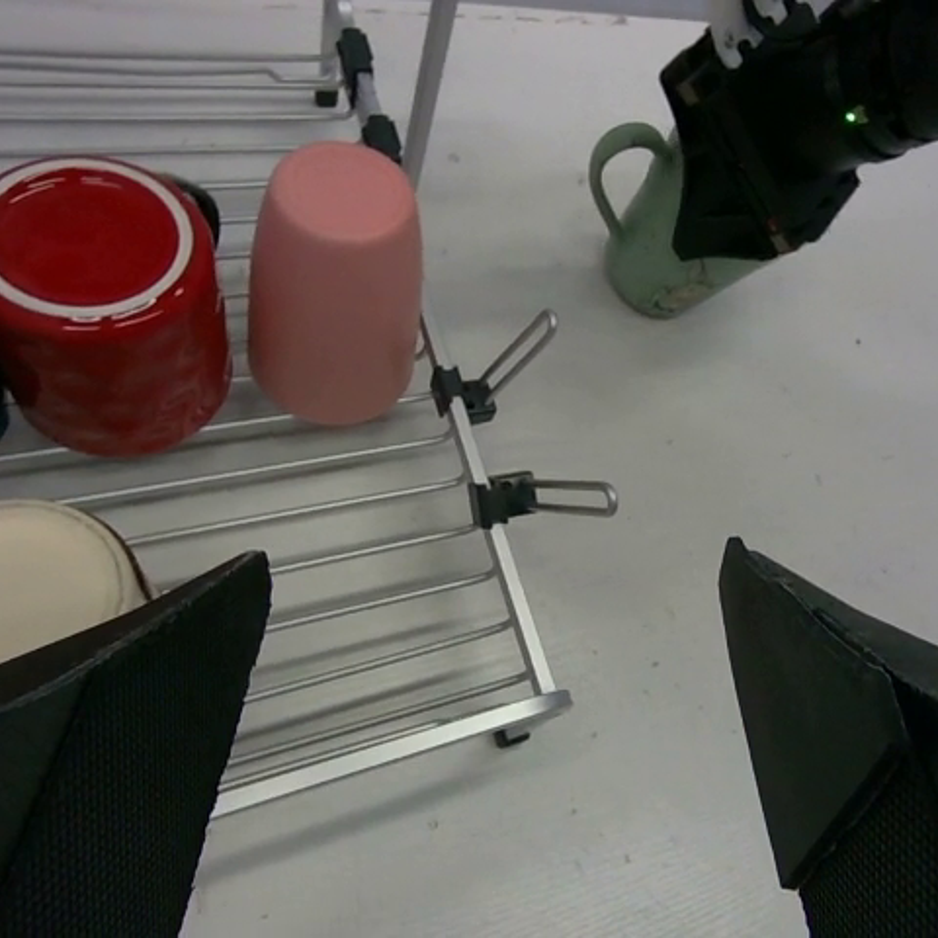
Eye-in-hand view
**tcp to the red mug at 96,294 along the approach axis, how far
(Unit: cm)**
Approximately 13.4 cm.

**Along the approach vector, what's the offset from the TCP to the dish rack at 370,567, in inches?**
Around 5.3 in forward.

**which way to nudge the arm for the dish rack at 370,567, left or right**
Left, I think.

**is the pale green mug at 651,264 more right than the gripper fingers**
yes

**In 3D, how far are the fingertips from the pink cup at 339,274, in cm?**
17.1 cm.

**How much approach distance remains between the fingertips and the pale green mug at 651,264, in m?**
The pale green mug at 651,264 is 0.308 m ahead.

